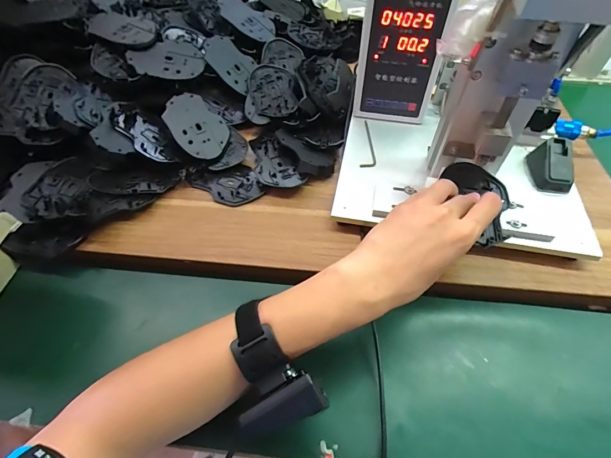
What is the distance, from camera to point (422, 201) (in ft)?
0.968

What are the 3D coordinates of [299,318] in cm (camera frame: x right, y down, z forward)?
(-0.4, 7.2, 26.9)

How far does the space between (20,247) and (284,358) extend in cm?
35.3

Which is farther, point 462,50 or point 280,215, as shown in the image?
point 280,215

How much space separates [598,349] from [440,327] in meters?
0.170

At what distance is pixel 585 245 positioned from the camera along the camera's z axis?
1.233 feet

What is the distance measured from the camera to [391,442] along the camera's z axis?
31.1 cm

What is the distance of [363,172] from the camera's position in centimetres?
45.5

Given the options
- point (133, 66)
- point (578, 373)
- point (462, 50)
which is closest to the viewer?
point (462, 50)

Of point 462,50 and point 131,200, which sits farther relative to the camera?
point 131,200

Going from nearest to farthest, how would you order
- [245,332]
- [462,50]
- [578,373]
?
[245,332], [462,50], [578,373]

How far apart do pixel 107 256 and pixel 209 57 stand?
0.350 m

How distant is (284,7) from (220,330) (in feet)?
2.391

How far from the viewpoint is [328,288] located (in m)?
0.274

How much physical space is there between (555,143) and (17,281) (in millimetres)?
692

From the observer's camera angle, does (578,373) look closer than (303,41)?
Yes

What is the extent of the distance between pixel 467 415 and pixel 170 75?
589 millimetres

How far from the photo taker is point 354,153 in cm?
47.8

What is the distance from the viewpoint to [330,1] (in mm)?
820

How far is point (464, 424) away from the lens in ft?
1.047

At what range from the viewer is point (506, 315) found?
0.373 metres

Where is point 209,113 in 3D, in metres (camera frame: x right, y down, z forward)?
(-0.143, -0.171, 0.495)

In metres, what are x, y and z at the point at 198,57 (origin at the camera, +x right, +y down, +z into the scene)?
(-0.174, -0.279, 0.540)
